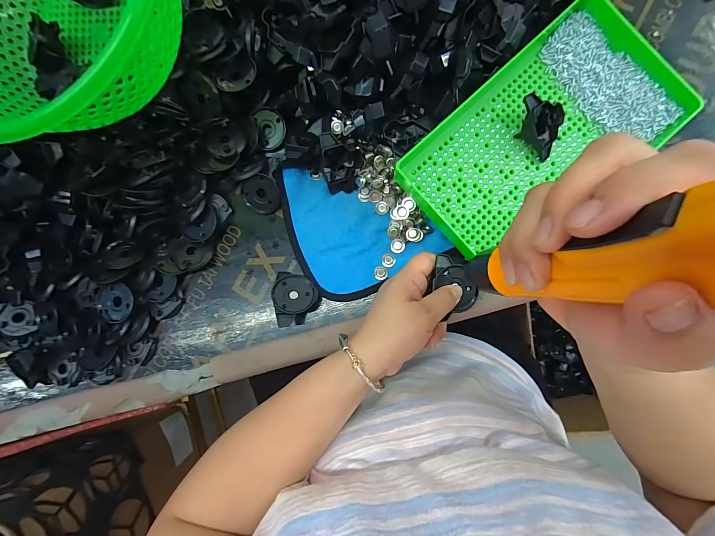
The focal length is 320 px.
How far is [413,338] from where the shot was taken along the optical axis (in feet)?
0.83

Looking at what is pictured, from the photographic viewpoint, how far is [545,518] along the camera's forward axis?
191 mm

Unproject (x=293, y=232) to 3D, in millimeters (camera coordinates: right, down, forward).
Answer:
(-69, -39, 346)

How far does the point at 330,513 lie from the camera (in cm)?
21.8

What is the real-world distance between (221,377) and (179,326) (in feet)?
0.24

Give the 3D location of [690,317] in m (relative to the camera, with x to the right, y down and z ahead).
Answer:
(0.096, 0.014, 0.092)

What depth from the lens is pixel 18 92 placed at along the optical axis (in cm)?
29.5

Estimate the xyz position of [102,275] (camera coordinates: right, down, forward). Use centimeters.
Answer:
(-26.2, 0.8, 32.8)

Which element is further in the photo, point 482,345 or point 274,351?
point 482,345

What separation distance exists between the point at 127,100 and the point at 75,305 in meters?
0.22

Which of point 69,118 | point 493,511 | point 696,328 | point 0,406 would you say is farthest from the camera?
point 0,406

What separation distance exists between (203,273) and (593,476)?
39.0 cm

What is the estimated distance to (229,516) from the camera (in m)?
0.25

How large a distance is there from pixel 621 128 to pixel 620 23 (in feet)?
0.29

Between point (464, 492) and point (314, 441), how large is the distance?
118 mm

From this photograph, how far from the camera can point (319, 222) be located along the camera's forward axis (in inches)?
13.54

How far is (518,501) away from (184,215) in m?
0.38

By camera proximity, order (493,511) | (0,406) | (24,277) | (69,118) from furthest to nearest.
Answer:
(0,406), (24,277), (69,118), (493,511)

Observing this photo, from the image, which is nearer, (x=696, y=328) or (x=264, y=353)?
(x=696, y=328)

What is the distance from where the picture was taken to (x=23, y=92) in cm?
29.8

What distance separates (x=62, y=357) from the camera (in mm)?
347

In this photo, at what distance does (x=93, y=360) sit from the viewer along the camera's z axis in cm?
33.9

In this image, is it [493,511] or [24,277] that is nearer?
[493,511]
